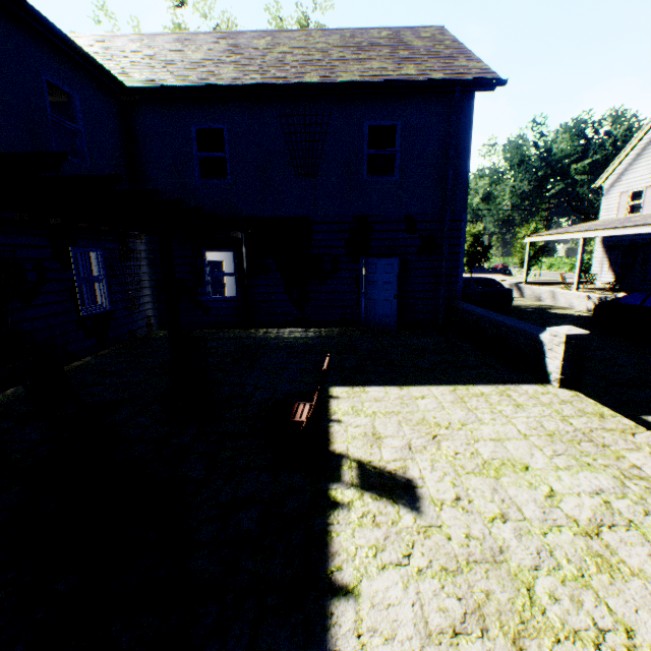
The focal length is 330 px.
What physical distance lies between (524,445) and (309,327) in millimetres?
7436

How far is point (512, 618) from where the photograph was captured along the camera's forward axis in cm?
206

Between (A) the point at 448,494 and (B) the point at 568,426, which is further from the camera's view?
(B) the point at 568,426

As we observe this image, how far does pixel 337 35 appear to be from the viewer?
12648 millimetres

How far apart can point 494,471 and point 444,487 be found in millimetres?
671

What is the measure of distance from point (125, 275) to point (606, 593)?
10.9 meters

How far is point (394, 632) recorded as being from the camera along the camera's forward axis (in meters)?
2.00

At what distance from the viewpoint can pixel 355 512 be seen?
2.95 m

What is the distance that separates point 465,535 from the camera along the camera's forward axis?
2.68 metres

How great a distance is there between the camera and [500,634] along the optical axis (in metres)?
1.98

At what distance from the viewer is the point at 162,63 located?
10484 mm

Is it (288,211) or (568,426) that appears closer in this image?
(568,426)

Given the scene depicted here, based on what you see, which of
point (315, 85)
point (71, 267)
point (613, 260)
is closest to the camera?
point (71, 267)

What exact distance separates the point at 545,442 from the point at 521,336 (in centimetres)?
328

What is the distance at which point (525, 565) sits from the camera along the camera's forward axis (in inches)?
95.2

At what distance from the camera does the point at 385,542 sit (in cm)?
263

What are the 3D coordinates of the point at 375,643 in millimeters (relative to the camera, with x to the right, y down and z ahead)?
(301, 1898, 1943)

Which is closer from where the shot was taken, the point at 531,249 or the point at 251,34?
the point at 251,34

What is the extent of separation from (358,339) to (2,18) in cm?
954

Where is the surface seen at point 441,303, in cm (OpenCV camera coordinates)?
(369, -69, 1030)

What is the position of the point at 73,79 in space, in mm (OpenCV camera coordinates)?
(-5798, -5657, 7496)

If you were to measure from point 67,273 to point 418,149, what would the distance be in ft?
31.6

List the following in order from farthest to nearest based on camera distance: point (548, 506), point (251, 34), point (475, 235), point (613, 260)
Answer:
1. point (475, 235)
2. point (613, 260)
3. point (251, 34)
4. point (548, 506)
